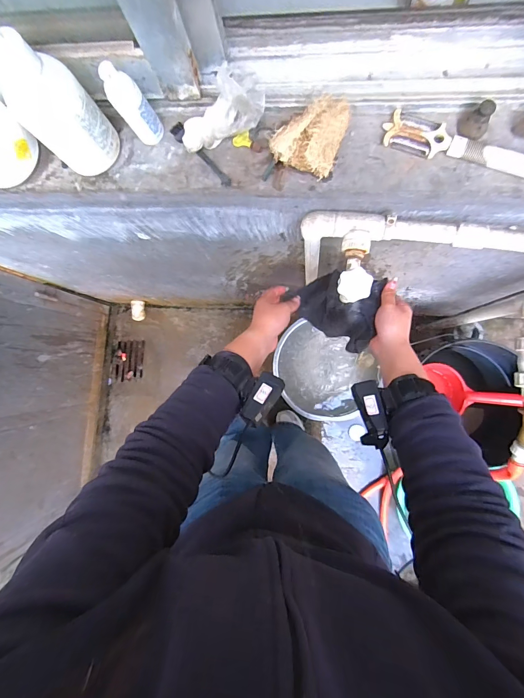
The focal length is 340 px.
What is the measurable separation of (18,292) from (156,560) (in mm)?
1047

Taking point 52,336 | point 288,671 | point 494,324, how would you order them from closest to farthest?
point 288,671 → point 52,336 → point 494,324

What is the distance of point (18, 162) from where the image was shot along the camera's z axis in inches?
18.28

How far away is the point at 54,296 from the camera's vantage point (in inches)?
45.13

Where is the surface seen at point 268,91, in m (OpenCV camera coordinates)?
(0.008, -0.328, 0.430)

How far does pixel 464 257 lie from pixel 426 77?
35.4cm

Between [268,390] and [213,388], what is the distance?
75 mm

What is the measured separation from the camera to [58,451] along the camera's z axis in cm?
127.9

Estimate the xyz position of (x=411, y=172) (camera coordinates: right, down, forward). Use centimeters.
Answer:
(19.1, -22.6, 43.1)

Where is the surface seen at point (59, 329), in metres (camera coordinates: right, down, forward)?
(-0.713, -0.068, 1.187)

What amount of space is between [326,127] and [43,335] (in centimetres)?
109.5

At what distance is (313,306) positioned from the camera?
64.4cm

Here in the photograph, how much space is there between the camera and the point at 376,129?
436 millimetres

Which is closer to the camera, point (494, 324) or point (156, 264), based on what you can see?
point (156, 264)

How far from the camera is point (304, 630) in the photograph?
0.618 feet

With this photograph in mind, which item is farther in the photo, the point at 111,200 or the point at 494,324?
the point at 494,324

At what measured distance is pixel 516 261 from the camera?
0.65 m

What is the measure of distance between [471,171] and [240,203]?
300 mm

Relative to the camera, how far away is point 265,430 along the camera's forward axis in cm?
129.5

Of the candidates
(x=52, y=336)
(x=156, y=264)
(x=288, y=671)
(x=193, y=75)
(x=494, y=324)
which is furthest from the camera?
(x=494, y=324)

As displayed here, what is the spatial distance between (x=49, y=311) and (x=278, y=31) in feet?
3.48

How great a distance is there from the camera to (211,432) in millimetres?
399

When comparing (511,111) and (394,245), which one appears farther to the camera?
(394,245)
